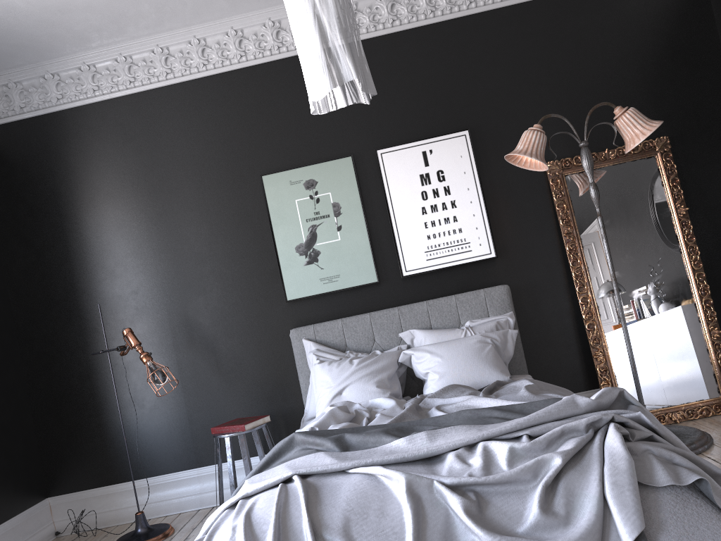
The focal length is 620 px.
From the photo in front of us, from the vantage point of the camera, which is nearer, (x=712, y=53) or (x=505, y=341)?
(x=505, y=341)

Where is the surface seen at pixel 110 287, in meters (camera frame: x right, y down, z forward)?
(-2.11, 0.03, 5.26)

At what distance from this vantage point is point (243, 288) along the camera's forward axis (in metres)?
5.20

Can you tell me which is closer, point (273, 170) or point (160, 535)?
point (160, 535)

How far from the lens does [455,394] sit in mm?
3873

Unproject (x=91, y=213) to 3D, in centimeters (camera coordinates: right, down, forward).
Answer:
(-228, -59, 529)

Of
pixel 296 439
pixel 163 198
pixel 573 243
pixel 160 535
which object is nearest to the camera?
pixel 296 439

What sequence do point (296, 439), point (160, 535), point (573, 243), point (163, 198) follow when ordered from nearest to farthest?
point (296, 439) → point (160, 535) → point (573, 243) → point (163, 198)

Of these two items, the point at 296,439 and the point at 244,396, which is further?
the point at 244,396

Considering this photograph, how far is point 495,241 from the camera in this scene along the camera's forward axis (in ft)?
16.7

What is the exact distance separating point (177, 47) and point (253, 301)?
2.21m

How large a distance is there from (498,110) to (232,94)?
7.27 feet

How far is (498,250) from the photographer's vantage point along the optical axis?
16.7 feet

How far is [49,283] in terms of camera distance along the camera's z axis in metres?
5.30

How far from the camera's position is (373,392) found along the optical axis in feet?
14.2

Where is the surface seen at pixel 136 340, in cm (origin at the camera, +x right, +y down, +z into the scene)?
(-161, 42, 450)

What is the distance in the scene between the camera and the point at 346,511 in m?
2.45

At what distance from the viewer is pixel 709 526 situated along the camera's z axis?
2.20 metres

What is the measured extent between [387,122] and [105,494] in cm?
389

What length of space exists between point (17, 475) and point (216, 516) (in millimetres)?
3033

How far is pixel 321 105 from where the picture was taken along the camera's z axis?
156 centimetres

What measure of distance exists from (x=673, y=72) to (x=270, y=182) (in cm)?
338

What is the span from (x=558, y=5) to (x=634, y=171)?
4.91 ft
